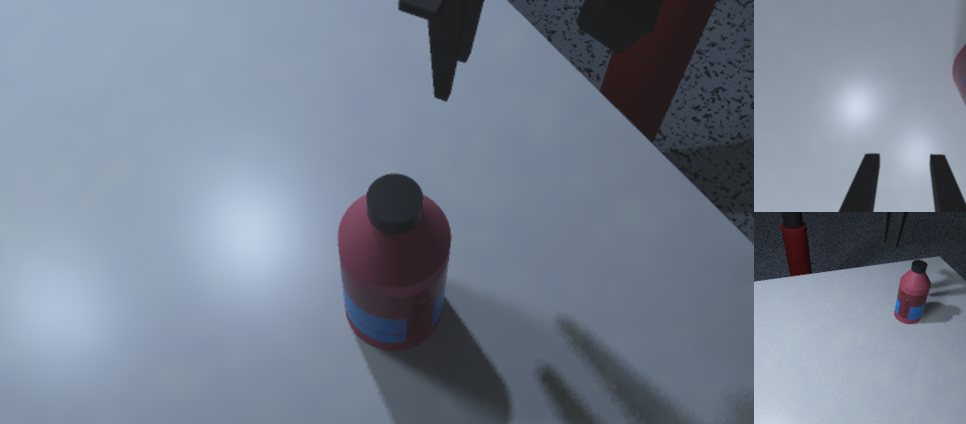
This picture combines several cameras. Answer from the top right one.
Using depth, how far is the spot at [758, 199] from the spot at [876, 41]?
1. 0.111m
2. 0.174m
3. 0.275m
4. 0.070m

3

So which is further, the spot at [932, 4] or the spot at [758, 199]?
1. the spot at [758, 199]
2. the spot at [932, 4]

1

Measure how far the spot at [932, 4] and the spot at [961, 112] are from each other.
1. 0.242m
2. 0.056m
3. 0.117m
4. 0.502m

3

